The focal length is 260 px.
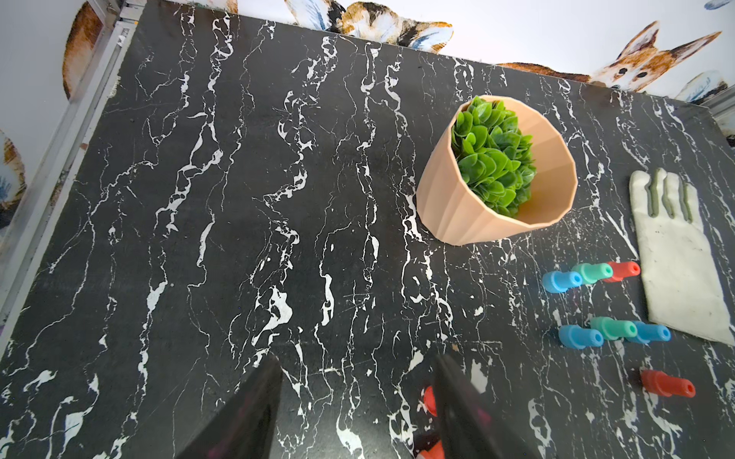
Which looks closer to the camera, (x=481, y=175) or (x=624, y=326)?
(x=481, y=175)

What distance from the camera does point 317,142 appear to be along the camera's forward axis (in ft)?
1.147

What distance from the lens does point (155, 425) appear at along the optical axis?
22.7 centimetres

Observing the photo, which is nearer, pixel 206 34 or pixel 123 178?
pixel 123 178

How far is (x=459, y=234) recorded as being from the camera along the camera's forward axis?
280mm

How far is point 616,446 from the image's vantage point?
0.293 metres

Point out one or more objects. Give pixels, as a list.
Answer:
- fallen red stamp (668, 383)

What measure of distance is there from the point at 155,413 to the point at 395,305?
0.245m

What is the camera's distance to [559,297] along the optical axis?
341 millimetres

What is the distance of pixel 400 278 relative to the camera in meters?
0.310

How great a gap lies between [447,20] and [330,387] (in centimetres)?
53.6

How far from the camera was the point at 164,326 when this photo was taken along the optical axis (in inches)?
9.91

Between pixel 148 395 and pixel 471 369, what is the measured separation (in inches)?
12.71

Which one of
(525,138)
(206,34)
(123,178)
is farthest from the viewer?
(206,34)

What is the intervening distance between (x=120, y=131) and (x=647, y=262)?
2.393 ft

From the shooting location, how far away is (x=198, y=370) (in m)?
0.245

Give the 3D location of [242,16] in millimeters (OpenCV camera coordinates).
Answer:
(-179, -300, 396)

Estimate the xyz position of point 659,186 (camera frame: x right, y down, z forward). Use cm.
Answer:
(49.2, -5.7, 42.0)
